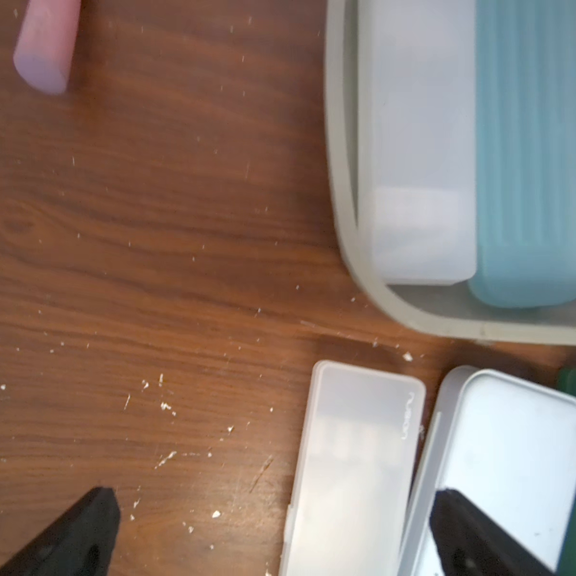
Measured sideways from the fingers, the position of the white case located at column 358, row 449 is 0.052 m to the right.
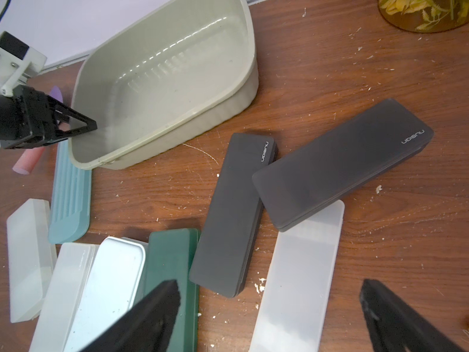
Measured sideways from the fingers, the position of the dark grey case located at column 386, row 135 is 0.136 m to the right.
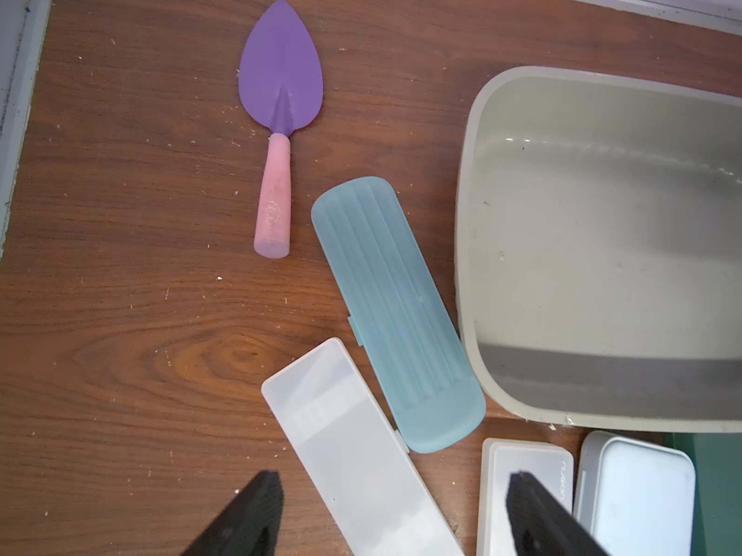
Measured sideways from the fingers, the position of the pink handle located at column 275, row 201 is 0.095 m to the left.
